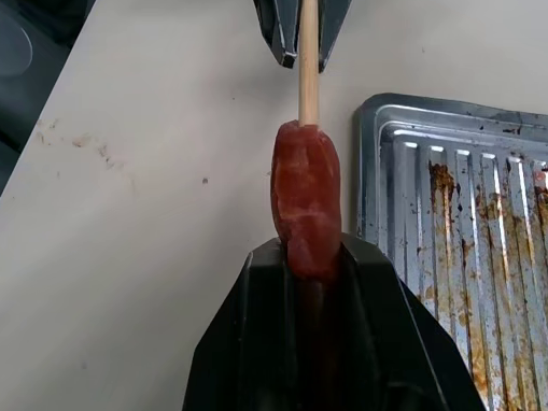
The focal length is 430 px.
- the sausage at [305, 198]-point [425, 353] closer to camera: point [425, 353]
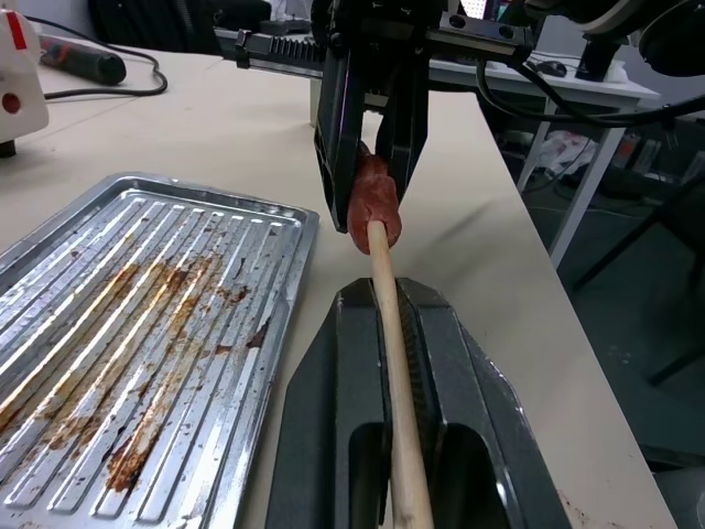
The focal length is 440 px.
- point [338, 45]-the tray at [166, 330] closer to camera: point [338, 45]
